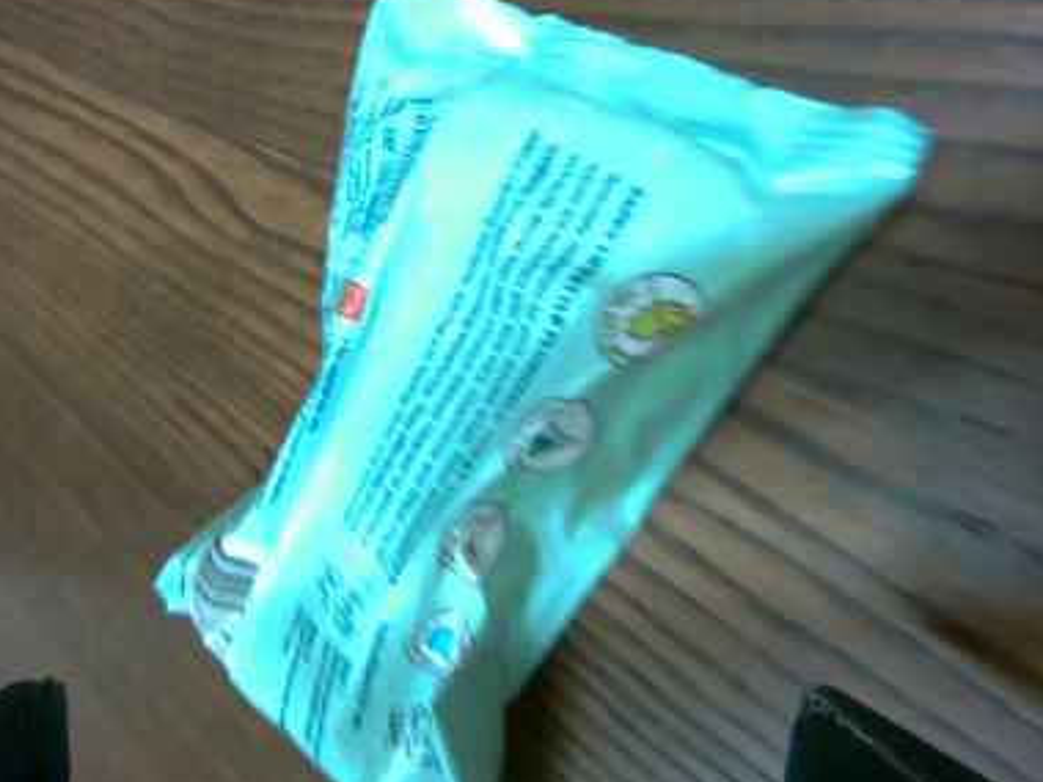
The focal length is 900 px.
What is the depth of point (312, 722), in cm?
13.7
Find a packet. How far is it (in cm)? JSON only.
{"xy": [606, 202], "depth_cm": 11.3}
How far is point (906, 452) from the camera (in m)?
0.11
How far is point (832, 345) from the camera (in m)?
0.12
